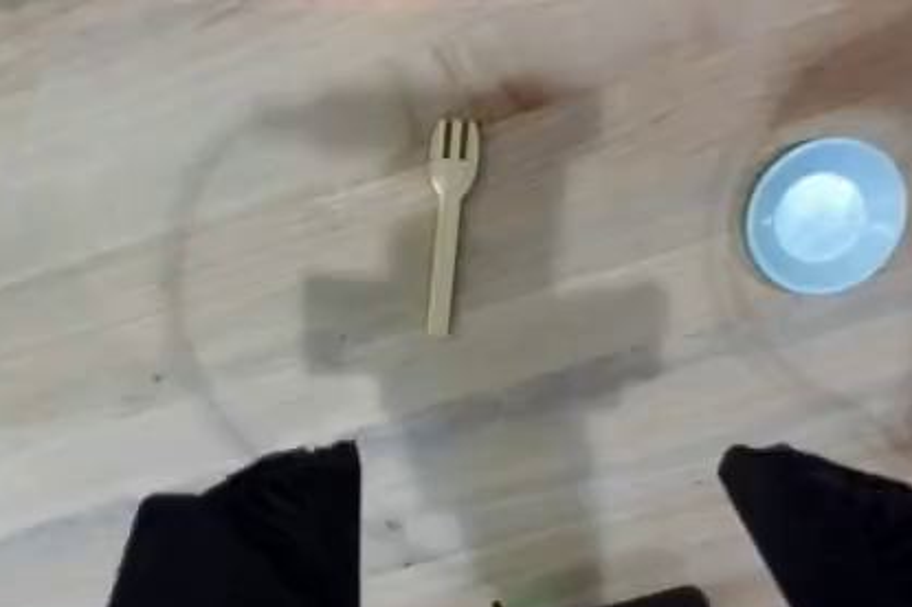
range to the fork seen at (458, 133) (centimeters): 42
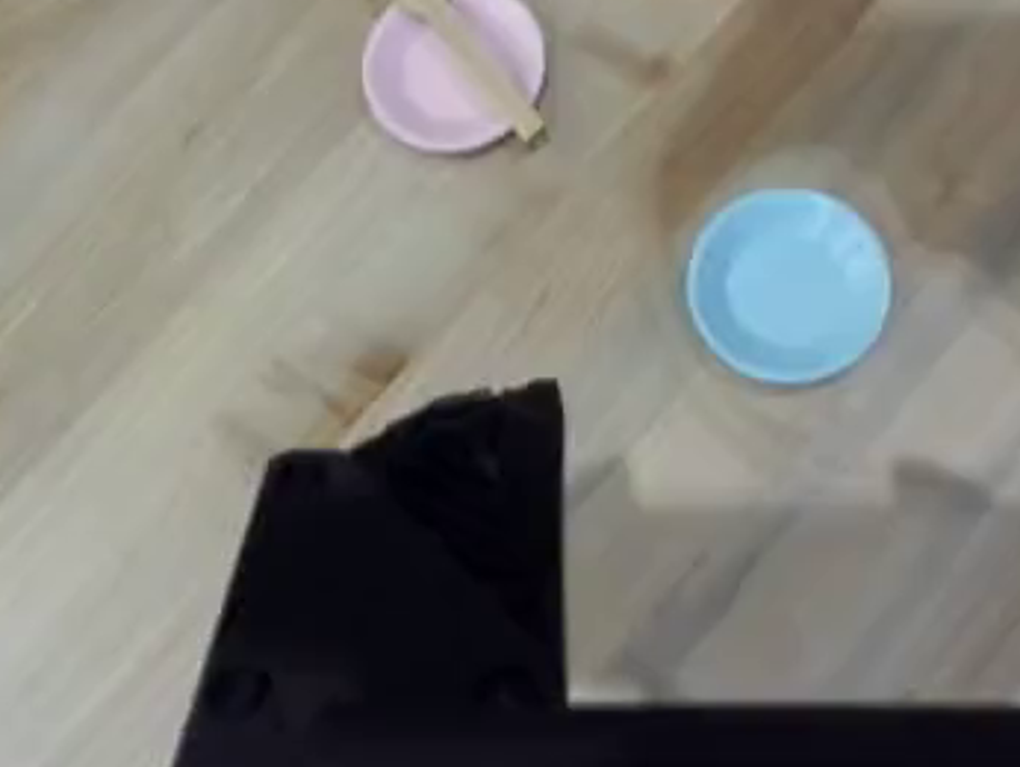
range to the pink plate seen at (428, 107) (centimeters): 46
